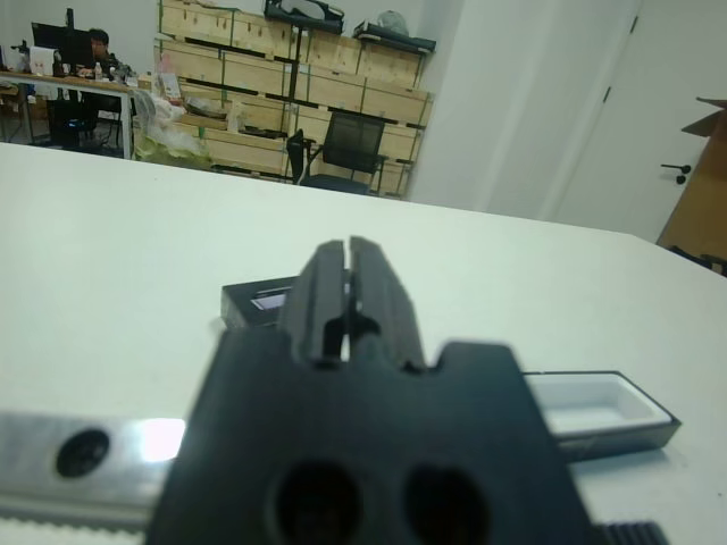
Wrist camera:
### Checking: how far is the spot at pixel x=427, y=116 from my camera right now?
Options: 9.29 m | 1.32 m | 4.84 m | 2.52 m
2.52 m

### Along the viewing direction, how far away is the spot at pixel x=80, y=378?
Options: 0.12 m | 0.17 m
0.17 m

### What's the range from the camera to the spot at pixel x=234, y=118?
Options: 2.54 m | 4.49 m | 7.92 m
2.54 m

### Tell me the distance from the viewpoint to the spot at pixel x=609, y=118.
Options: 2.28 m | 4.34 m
2.28 m

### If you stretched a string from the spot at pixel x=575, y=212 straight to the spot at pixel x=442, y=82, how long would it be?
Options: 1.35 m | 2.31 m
1.35 m

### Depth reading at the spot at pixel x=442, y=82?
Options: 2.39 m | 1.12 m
2.39 m

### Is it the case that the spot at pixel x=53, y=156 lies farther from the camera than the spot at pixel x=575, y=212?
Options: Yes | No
No

